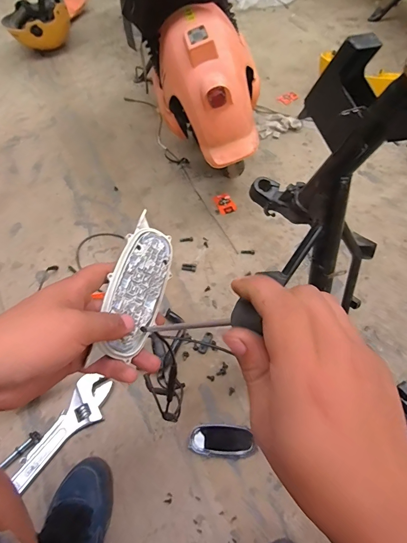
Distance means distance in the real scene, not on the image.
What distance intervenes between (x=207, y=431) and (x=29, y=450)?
13.96 inches

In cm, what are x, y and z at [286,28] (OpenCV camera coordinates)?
(39.6, -115.8, 155.1)

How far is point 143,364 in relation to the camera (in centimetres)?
29.5

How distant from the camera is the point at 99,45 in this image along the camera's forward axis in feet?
4.804

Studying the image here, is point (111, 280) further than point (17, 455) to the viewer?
No

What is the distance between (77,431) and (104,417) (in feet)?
0.183

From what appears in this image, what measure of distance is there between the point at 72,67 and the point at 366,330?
1492 mm

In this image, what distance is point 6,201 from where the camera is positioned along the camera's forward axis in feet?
3.182

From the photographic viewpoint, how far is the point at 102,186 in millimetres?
1028

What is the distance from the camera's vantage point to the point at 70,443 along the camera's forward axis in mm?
656

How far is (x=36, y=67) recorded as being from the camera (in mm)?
1353

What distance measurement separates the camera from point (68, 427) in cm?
65.4

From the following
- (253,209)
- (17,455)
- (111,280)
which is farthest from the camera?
(253,209)

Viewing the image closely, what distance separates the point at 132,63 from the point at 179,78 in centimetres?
84.3

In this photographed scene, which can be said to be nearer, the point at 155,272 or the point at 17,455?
the point at 155,272

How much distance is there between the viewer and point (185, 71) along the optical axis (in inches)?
26.91

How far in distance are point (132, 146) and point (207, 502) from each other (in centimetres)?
101.8

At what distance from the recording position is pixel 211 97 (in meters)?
0.663

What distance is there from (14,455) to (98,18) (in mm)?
1857

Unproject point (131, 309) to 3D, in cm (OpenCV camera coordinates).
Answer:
(-6.5, 3.5, 29.5)

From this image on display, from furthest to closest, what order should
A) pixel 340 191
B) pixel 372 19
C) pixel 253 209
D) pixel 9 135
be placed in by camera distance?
pixel 372 19
pixel 9 135
pixel 253 209
pixel 340 191

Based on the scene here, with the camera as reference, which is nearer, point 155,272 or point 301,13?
point 155,272

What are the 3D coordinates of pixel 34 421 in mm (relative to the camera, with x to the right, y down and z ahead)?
(-348, 310, 669)
